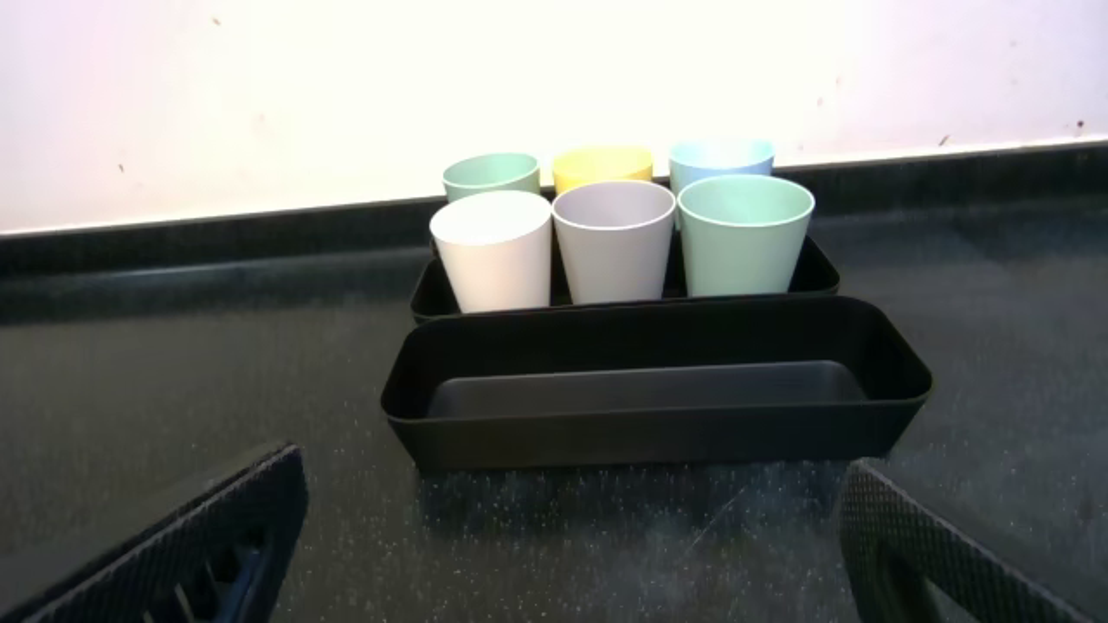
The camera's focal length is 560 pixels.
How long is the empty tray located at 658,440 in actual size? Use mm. 262 millimetres
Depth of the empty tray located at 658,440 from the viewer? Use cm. 26.5 centimetres
